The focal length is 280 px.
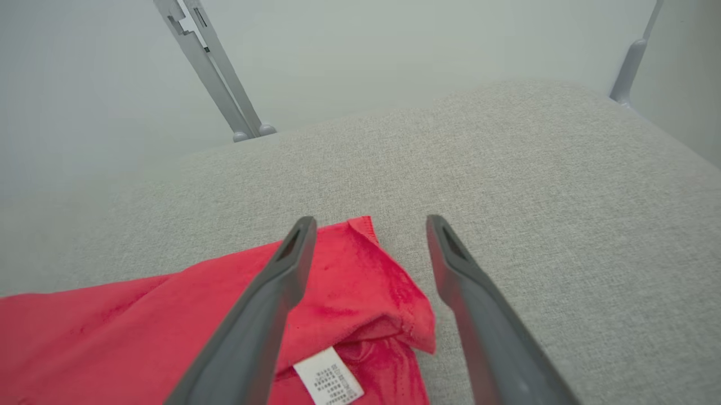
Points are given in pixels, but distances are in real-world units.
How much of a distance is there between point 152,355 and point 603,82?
3.332 feet

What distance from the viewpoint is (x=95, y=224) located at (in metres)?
0.31

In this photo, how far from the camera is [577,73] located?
0.67 metres

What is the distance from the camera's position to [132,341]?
183mm

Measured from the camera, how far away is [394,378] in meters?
0.14

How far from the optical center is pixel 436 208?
0.23 m

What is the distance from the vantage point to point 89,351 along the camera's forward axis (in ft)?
0.60

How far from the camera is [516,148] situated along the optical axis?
0.870 feet

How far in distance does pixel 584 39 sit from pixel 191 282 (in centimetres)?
88.1

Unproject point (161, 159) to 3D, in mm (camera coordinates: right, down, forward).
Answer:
(-533, -117, 737)

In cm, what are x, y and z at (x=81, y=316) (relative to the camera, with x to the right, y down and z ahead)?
(-21.3, 8.8, 20.3)

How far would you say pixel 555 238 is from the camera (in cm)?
19.4

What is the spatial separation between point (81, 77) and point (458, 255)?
0.85 metres

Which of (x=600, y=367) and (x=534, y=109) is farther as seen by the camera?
(x=534, y=109)

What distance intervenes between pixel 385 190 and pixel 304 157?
118 mm

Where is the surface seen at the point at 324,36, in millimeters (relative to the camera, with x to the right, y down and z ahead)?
(-74, -347, 573)

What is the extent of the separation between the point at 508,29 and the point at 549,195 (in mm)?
553

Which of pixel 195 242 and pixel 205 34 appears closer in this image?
pixel 195 242

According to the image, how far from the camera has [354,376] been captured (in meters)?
0.15

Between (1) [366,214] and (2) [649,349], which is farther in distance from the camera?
(1) [366,214]

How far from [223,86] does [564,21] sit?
771mm

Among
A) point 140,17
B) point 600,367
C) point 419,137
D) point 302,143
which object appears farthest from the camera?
point 140,17

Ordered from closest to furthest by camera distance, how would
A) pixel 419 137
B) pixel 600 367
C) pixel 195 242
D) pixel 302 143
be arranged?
pixel 600 367
pixel 195 242
pixel 419 137
pixel 302 143
